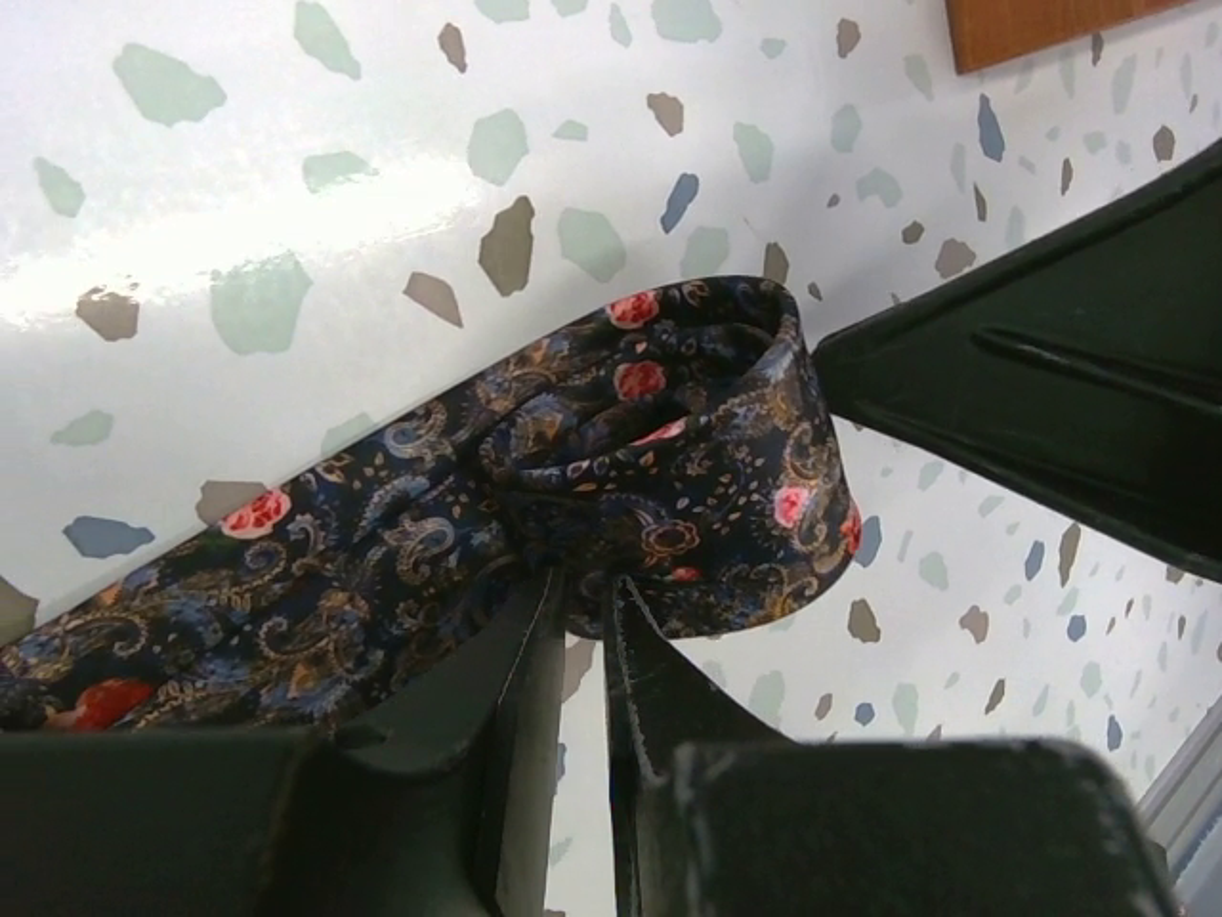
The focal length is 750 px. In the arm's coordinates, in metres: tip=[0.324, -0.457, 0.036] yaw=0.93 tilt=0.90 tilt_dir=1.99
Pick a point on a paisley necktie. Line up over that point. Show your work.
Paisley necktie: pixel (652, 444)
Where the gripper would land: (582, 587)
Offset right in the picture ≈ 0.000 m
Offset up in the picture ≈ 0.030 m
Picture right, in the arm's axes = (cos(yaw), sin(yaw)) = (cos(0.93), sin(0.93)) = (0.598, 0.802)
Picture up, in the arm's axes = (-sin(yaw), cos(yaw)) = (-0.802, 0.598)
Move = offset right × picture right + offset up × picture up = 0.000 × (0.598, 0.802) + 0.030 × (-0.802, 0.598) = (-0.024, 0.018) m
Goal = tip + move = (0.324, -0.457) + (-0.024, 0.018) = (0.300, -0.439) m
Length of the move = √((-0.024)² + 0.018²) = 0.030 m
Lined up before the move (within 0.02 m)? 0.030 ≥ 0.02, so no
